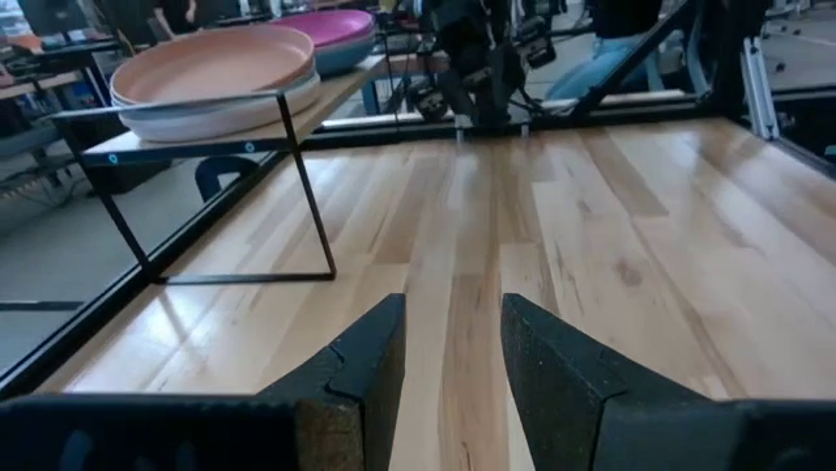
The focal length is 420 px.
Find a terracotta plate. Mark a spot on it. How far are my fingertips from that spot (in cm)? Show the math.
Where the fingertips would meet: at (460, 313), depth: about 11.0 cm
Terracotta plate: at (233, 60), depth: about 43.8 cm
Ahead = object depth - fingertip depth = 43.8 - 11.0 = 32.8 cm
Right of the fingertips: about -20.6 cm
Down from the fingertips: about -20.5 cm
Distance = sqrt(ahead^2 + right^2 + down^2) = sqrt(32.8^2 + (-20.6)^2 + (-20.5)^2) = 43.8 cm
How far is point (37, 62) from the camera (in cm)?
313.1
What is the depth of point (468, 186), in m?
0.56
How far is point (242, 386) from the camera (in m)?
0.31
